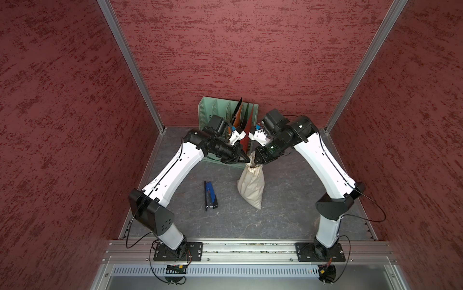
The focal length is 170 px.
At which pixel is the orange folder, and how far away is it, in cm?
(238, 116), 86.2 cm
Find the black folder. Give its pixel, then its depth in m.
(234, 116), 0.851 m
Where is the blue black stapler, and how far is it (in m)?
(211, 201), 0.872 m
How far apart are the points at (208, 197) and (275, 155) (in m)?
0.468
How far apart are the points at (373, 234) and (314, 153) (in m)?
0.732
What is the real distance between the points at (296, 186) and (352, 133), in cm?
46.1
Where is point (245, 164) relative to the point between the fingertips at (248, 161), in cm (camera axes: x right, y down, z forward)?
-1.3, 1.1, -1.8
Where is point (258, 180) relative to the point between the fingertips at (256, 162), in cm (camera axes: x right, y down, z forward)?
1.4, 8.6, 5.7
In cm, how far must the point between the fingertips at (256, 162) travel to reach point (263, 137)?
11.8
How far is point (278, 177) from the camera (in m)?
0.995
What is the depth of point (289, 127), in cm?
47.9
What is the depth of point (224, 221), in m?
0.841
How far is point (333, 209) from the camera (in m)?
0.481
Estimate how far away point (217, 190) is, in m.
0.939
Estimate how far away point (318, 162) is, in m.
0.469
